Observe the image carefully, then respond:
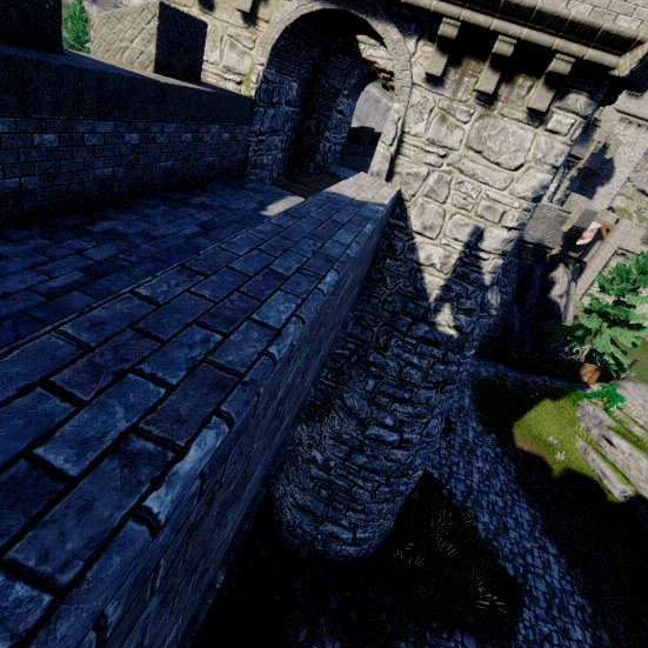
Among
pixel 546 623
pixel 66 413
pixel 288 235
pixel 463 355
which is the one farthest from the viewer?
pixel 546 623

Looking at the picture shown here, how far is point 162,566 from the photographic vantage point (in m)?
1.33

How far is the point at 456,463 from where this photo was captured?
17424 millimetres

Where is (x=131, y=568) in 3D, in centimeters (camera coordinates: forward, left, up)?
(107, 53, -67)

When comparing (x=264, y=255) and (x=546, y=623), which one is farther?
(x=546, y=623)

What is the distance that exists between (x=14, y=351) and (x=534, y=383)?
89.5ft

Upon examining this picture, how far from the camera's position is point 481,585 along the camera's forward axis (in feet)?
43.4

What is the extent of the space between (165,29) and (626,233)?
47.1 m

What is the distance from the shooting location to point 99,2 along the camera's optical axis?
220ft

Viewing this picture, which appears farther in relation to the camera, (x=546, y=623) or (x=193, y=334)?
(x=546, y=623)

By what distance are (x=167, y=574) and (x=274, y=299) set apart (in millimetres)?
1495

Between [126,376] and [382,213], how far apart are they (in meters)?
4.71

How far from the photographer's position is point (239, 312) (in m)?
2.19

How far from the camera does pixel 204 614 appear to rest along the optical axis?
312 cm

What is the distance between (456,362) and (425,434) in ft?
7.59

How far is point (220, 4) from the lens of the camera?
24.2 ft

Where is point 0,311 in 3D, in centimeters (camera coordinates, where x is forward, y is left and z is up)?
(301, 262, 11)

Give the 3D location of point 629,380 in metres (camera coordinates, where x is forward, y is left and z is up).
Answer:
(31.20, -24.84, -4.48)

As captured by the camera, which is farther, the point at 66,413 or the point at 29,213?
the point at 29,213

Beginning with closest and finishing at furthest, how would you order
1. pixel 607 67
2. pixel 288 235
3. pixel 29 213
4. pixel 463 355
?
pixel 288 235, pixel 29 213, pixel 607 67, pixel 463 355

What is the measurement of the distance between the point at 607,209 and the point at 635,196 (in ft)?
115

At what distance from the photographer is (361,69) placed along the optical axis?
13882 millimetres

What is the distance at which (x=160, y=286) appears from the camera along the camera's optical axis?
216 cm
